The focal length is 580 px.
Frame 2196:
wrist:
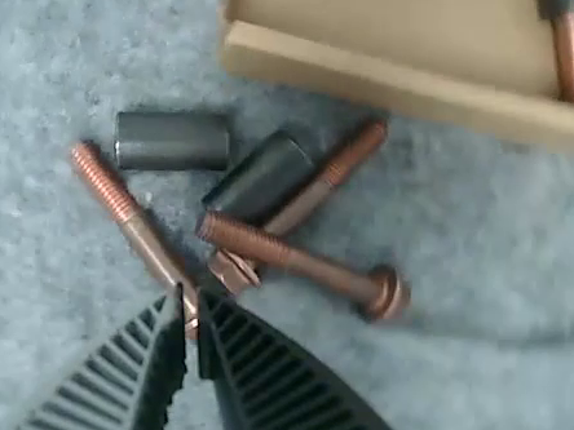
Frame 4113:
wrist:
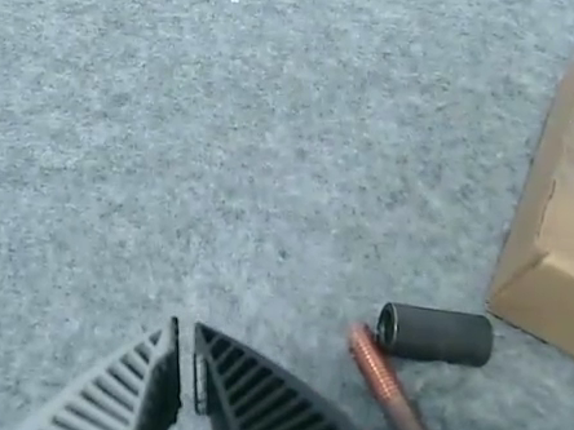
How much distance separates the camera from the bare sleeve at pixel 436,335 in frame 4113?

about 0.191 m

